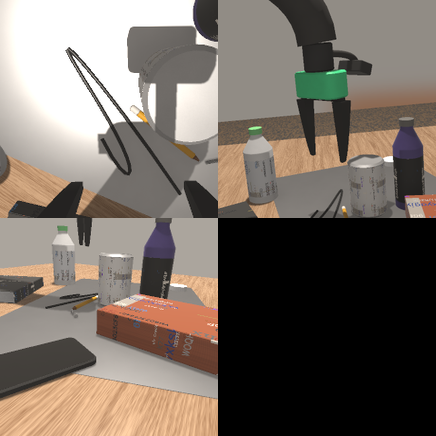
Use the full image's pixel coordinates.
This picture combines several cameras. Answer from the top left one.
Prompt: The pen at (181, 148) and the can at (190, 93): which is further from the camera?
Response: pen

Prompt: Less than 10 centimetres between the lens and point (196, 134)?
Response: Nope

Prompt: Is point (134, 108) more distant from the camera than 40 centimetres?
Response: Nope

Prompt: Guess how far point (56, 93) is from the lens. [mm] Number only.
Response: 287

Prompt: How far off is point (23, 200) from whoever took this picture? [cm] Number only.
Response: 32.7

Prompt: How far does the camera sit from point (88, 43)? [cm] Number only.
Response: 27.1

